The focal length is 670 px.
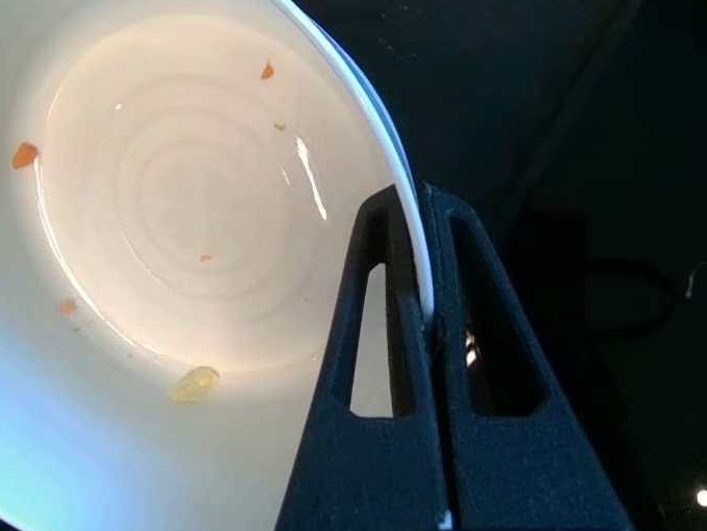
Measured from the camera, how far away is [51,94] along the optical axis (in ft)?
0.54

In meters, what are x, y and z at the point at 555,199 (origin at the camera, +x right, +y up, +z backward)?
(0.062, 0.021, -0.206)

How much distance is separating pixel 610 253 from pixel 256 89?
118 millimetres

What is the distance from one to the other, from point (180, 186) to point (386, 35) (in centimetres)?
8.4

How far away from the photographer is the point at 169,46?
15.7 cm

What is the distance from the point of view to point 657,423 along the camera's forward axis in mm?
207

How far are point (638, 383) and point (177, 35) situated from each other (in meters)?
0.17

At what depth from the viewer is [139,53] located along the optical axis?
15.8 centimetres

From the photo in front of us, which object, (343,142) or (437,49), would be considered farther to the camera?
(437,49)

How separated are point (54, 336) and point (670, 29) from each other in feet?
0.63

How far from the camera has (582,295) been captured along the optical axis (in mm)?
208

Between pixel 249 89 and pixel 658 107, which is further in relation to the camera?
pixel 658 107

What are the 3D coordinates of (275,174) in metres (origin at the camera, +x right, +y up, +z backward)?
(-0.019, 0.023, -0.165)

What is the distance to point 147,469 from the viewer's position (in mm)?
163

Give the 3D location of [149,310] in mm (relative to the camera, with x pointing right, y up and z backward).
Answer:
(-55, -12, -182)

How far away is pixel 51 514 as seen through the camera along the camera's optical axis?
0.15 metres

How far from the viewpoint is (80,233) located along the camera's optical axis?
17.7 cm

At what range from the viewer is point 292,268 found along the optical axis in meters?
0.17

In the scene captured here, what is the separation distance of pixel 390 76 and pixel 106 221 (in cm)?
9.6

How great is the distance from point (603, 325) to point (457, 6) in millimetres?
108

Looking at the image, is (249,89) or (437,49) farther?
(437,49)
